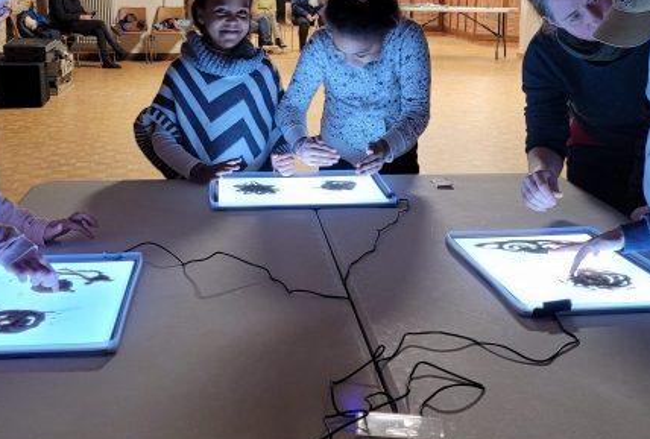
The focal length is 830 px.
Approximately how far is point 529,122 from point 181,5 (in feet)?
34.0

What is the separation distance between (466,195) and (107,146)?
4.25 metres

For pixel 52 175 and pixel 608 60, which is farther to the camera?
pixel 52 175

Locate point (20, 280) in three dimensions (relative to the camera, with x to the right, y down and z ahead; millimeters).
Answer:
(-604, 120, 1644)

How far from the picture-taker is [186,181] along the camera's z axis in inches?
97.7

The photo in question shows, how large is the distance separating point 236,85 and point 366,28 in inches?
18.4

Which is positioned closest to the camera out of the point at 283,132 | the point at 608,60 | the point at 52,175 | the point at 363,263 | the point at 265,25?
the point at 363,263

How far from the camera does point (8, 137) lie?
21.1 feet

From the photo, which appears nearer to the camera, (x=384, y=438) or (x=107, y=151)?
(x=384, y=438)

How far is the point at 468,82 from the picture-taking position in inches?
382

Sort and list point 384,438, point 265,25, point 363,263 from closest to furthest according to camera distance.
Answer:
point 384,438 < point 363,263 < point 265,25

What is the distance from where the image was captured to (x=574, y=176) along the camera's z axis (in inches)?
102

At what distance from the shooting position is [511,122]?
728cm

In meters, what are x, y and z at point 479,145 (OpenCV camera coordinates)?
(1.16, -0.57, 6.33)

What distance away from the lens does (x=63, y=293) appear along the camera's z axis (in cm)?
160

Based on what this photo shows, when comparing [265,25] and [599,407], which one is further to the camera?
[265,25]

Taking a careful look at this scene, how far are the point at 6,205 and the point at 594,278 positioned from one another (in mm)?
1303

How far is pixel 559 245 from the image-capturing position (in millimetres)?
1901

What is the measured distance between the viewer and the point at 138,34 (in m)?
11.6

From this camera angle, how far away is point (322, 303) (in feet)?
5.21

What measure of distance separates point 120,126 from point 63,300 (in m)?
5.51

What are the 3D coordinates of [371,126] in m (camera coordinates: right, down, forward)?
(0.15, -0.30, 2.71)

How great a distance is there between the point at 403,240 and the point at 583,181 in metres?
0.87
